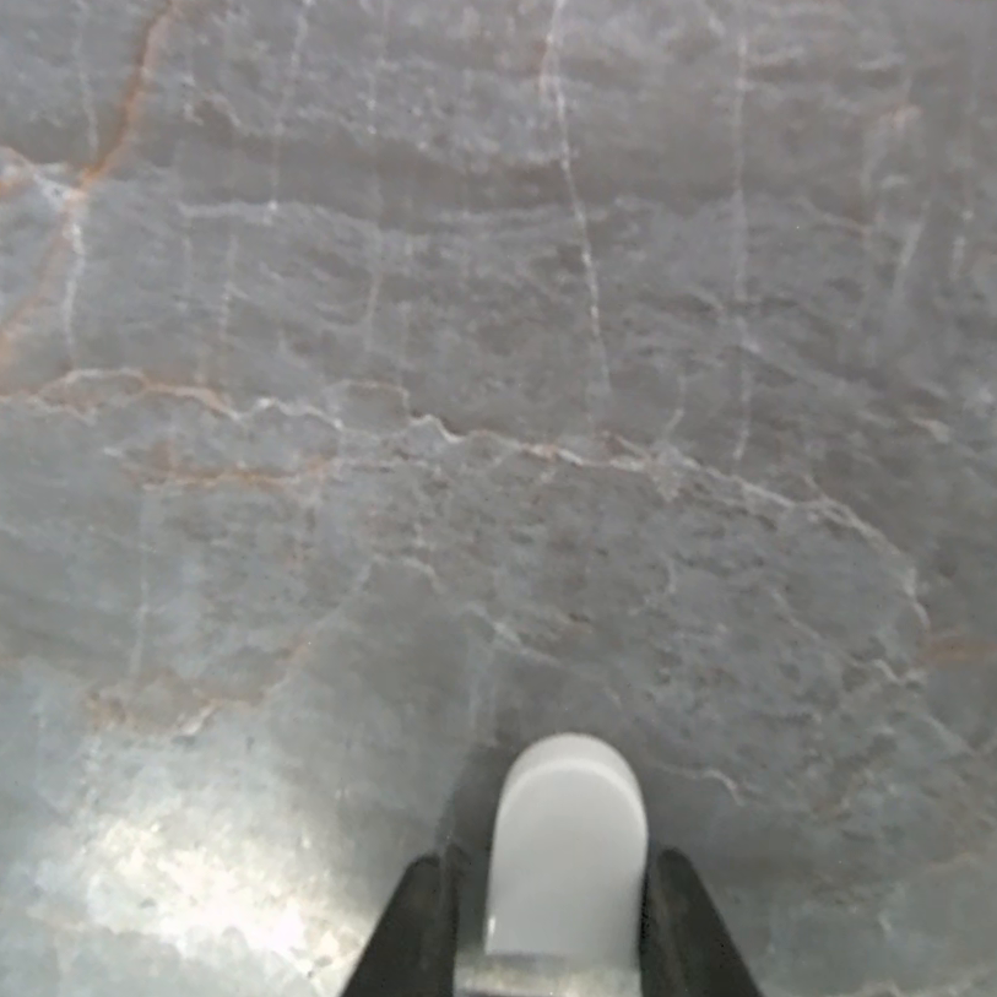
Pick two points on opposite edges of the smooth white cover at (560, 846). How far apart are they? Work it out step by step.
Physical size ≈ 1.7 cm
Edges: (492, 839), (646, 857)
Size in the image = √((646 - 492)² + (857 - 839)²) = 155 px
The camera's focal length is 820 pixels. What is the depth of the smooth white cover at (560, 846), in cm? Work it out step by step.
Distance = focal length · physical size / size in the image = 820 · 1.7 / 155 = 9.0 cm
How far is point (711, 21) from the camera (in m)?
0.09
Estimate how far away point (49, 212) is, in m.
0.09
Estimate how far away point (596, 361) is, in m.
0.09
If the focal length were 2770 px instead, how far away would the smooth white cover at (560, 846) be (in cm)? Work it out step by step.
Distance = focal length · physical size / size in the image = 2770 · 1.7 / 155 = 30.4 cm
